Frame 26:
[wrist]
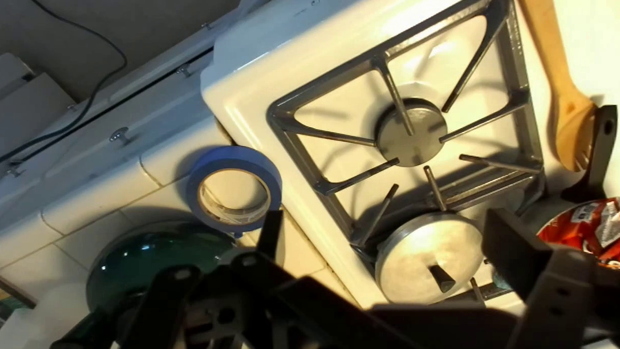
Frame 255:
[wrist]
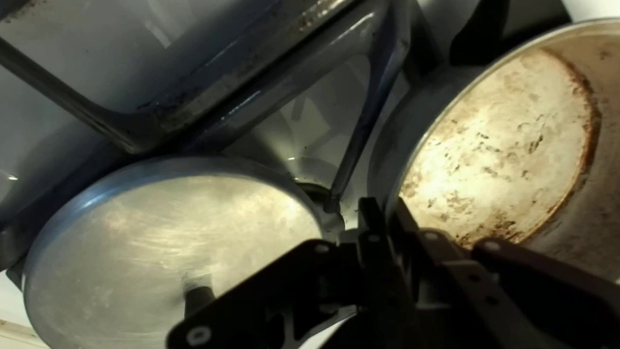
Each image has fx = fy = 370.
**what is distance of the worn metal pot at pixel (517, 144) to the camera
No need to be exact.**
Around 0.22 meters

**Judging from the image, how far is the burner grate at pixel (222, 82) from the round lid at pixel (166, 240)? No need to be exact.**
Around 0.08 meters

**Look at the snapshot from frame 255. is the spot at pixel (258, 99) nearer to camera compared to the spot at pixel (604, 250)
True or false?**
True

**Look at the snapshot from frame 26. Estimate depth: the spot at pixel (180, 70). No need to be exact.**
Around 0.81 meters

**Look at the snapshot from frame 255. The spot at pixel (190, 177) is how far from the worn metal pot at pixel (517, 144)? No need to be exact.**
Around 0.18 meters

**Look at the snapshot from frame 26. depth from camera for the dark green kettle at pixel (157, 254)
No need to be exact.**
Around 0.41 meters

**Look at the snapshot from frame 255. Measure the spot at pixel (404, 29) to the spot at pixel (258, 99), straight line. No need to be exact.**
Around 0.07 meters

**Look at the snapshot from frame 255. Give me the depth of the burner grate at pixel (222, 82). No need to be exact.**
Around 0.17 meters

